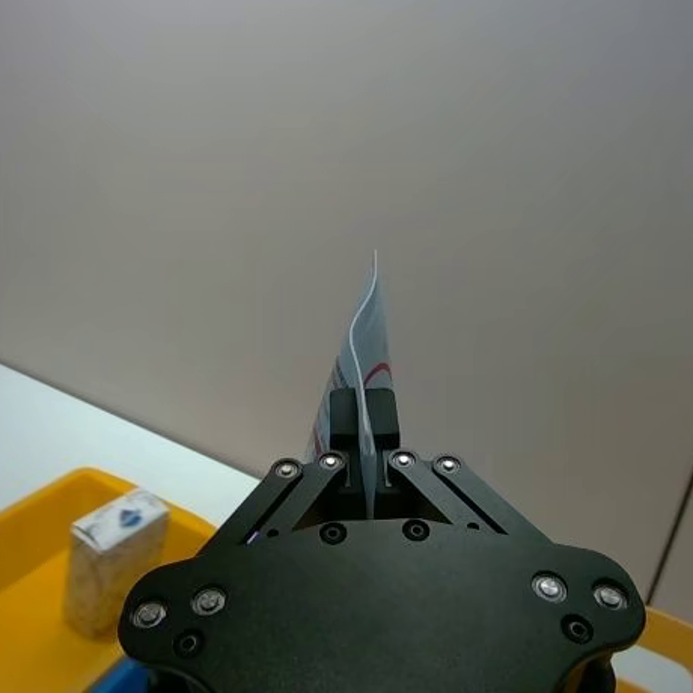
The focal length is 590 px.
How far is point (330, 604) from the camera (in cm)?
10.3
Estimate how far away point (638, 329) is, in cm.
38.6
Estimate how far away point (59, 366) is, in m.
0.73
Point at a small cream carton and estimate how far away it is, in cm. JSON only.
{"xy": [118, 541], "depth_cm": 38.8}
